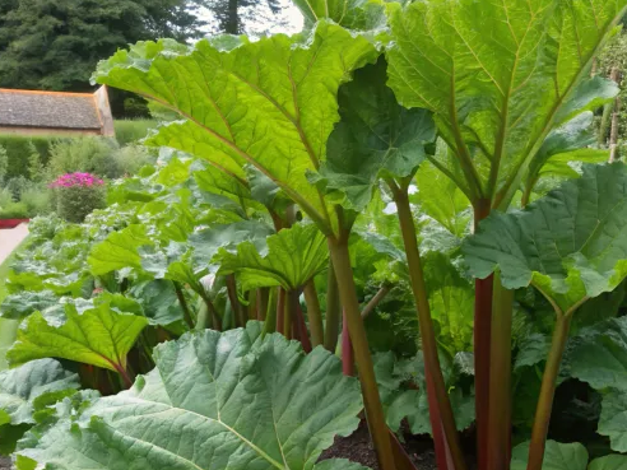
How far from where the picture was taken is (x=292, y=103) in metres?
1.19

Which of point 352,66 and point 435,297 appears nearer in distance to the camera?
point 352,66

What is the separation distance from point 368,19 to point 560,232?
0.58 meters

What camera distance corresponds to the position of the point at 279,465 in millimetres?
1273

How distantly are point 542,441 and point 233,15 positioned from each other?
37947mm

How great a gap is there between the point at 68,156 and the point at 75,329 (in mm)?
16575

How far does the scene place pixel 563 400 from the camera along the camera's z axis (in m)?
1.75

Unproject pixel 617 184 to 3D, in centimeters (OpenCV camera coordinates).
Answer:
(56, -9, 123)

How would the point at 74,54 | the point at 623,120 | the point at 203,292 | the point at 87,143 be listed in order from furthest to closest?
the point at 74,54 > the point at 87,143 > the point at 623,120 > the point at 203,292

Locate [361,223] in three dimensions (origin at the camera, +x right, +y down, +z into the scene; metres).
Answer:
(0.17, -0.04, 2.33)

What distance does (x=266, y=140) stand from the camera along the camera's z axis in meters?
1.26

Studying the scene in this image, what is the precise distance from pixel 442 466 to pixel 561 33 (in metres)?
0.96

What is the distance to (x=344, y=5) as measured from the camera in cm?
145

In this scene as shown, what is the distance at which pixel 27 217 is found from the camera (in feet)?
59.1

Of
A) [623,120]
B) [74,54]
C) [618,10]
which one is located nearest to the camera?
[618,10]

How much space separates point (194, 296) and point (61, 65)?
3194 centimetres

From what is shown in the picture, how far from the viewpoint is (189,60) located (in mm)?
1087

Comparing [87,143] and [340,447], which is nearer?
[340,447]

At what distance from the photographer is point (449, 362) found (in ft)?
5.95

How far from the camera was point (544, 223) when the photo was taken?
1211 millimetres

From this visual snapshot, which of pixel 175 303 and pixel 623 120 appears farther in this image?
pixel 623 120

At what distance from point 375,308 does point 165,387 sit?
95cm

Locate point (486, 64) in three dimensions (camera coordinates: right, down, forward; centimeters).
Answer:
(30, -29, 117)
